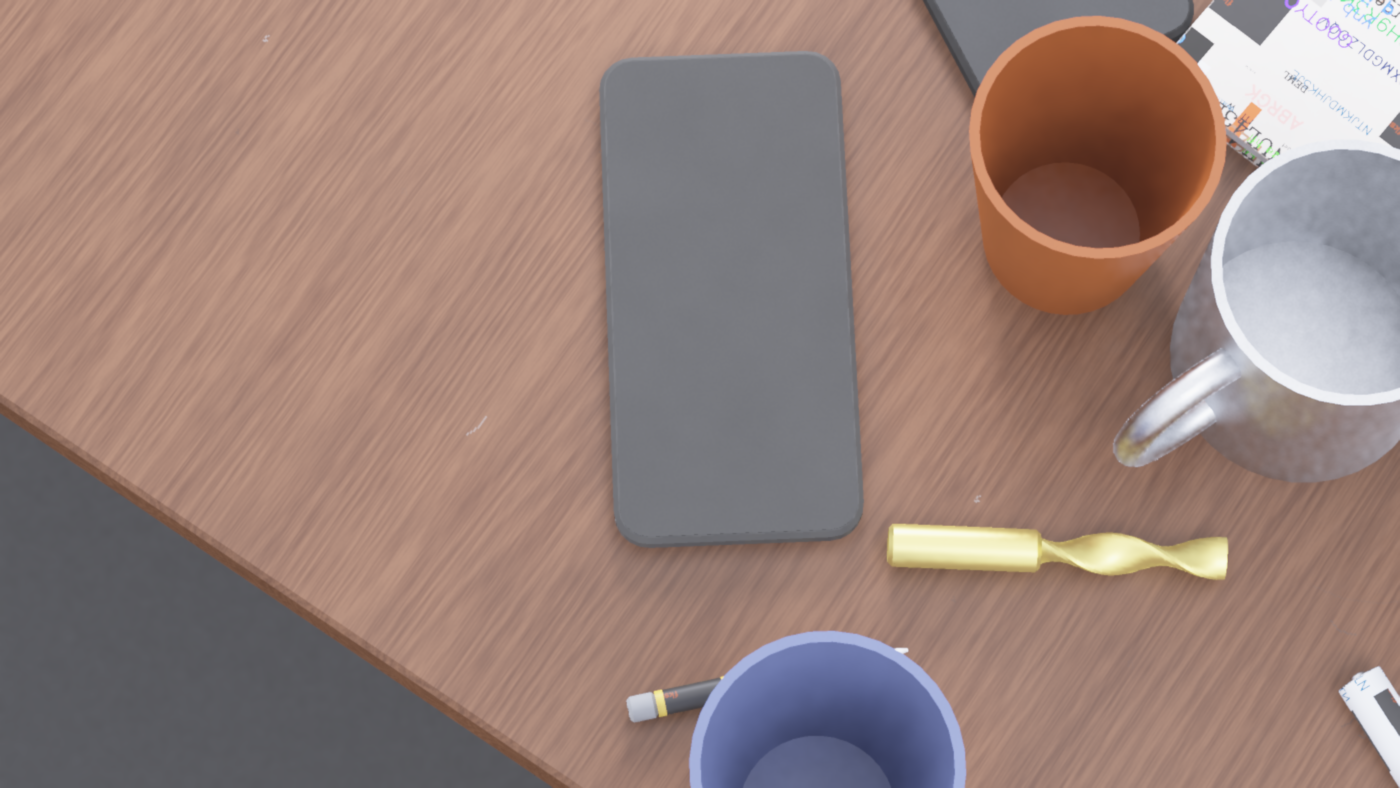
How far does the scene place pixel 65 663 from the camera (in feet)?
6.057

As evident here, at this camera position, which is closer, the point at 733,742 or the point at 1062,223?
the point at 733,742

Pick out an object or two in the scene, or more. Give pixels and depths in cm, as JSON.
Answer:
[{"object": "phone", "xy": [729, 300], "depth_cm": 106.1}]

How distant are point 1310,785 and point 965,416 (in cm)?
15.2

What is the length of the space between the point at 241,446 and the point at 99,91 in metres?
0.126

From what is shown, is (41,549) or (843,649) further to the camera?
(41,549)

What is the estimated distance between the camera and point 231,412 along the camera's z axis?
3.479ft

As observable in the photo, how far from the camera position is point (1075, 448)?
1057 mm

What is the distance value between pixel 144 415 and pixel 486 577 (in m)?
0.118

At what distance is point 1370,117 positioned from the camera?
1.075 metres

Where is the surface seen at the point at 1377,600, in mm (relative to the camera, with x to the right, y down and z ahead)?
(205, 63, 1045)

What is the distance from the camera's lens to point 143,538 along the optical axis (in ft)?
6.118

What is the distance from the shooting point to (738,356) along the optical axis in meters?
1.057

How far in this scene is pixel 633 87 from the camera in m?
1.080

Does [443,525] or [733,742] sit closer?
[733,742]

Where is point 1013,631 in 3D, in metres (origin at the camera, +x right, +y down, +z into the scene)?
(0.095, 0.072, 1.042)

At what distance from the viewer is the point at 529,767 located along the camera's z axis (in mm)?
1049

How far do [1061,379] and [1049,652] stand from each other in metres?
0.086
